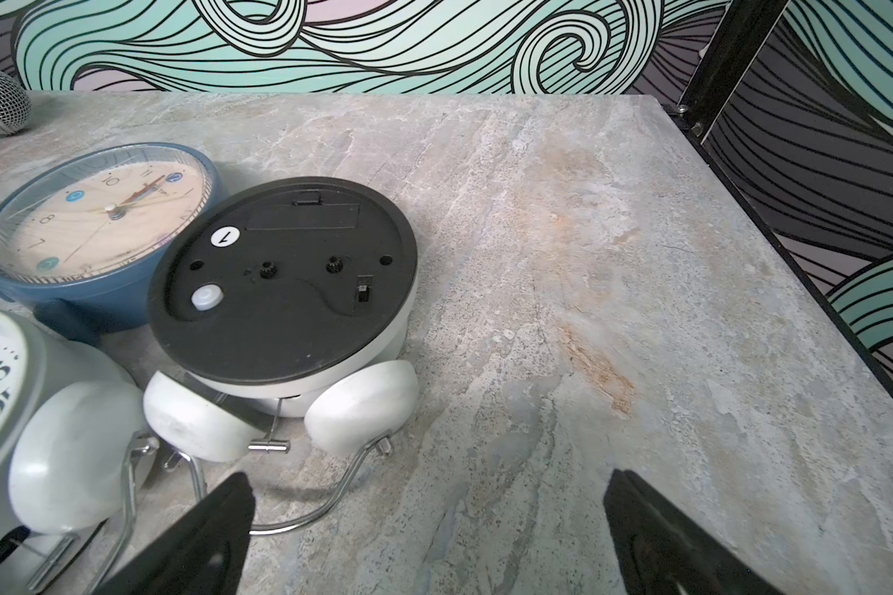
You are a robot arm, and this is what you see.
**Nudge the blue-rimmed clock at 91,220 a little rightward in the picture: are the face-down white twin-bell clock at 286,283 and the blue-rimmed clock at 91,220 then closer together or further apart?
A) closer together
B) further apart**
A)

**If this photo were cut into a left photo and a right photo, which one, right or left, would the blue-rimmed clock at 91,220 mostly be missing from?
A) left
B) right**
B)

